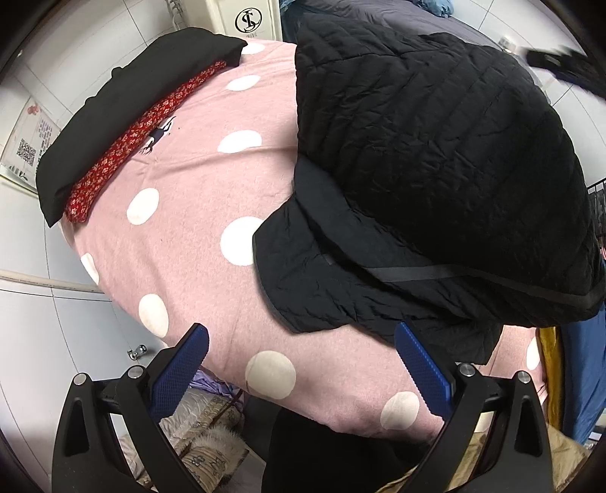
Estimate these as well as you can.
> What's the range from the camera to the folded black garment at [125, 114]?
11.3 inches
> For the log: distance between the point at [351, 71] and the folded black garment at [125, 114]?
16.2 inches
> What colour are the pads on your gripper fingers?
The pads are blue.
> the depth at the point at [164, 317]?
12.2 inches
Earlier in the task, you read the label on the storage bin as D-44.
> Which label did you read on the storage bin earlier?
D-44
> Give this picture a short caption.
Laying out laundry from above
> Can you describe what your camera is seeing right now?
I see a black quilted garment lying on a pink surface with white polka dots, with a black item and a red patterned one at the upper left and two blue-padded gripper fingers at the bottom.
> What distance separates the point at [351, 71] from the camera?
6.8 inches
